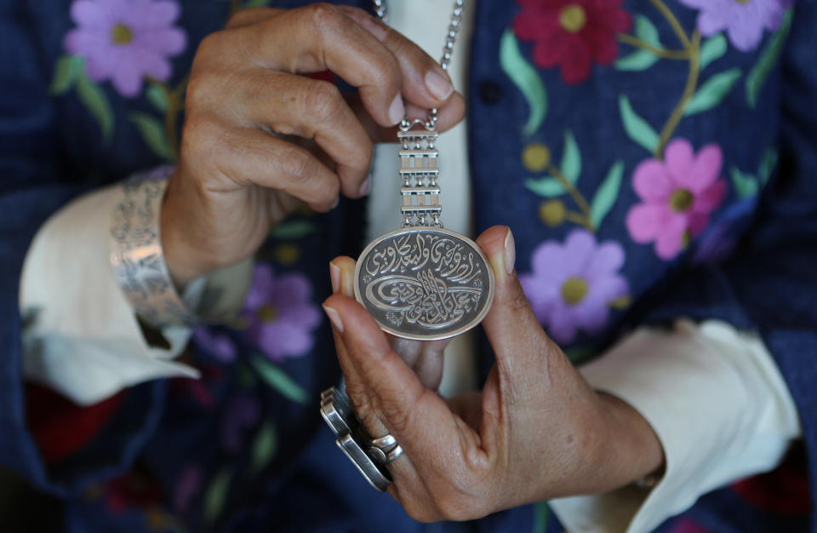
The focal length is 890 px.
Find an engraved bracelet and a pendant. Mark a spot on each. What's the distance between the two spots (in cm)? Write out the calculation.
Engraved bracelet: pixel (145, 252), depth ≈ 39.1 cm
Pendant: pixel (423, 259), depth ≈ 30.7 cm
Difference in the image plane ≈ 12.1 cm
Depth difference = 39.1 - 30.7 = 8.4 cm
Distance = sqrt(difference in the image plane^2 + depth difference^2) = sqrt(12.1^2 + 8.4^2) = 14.7 cm
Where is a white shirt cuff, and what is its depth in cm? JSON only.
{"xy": [688, 419], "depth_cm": 37.1}
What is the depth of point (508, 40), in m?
0.396
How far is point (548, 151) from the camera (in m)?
0.405
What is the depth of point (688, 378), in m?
0.386
